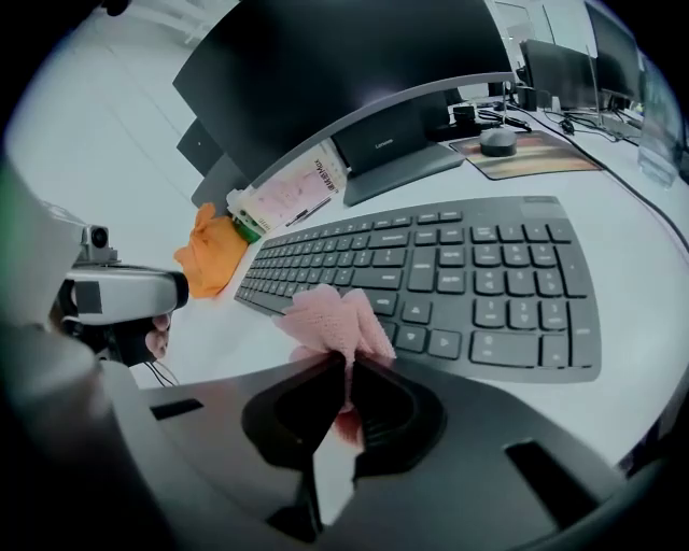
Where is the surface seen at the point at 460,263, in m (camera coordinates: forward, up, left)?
(0.093, 0.007, -0.072)

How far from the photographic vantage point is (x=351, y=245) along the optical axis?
160 mm

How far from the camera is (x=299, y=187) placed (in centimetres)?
35.1

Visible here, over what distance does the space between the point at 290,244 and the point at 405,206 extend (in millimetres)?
173

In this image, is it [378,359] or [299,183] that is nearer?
[378,359]

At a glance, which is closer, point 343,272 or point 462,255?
point 462,255

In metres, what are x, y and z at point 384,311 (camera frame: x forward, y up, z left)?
(0.105, -0.025, -0.024)

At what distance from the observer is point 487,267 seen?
0.08m

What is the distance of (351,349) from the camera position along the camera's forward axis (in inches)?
3.83

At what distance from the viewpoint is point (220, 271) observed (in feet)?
1.16

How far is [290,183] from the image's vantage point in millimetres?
339

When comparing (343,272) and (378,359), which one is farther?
(343,272)

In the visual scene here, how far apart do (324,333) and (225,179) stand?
544 millimetres

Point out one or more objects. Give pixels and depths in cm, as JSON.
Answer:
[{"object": "keyboard", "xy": [452, 270], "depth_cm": 9.4}, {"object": "pink cloth", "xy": [328, 318], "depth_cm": 10.5}]

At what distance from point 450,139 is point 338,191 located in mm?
289

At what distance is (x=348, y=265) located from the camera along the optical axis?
14.6cm

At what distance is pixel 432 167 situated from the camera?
0.703ft

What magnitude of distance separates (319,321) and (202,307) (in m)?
0.52
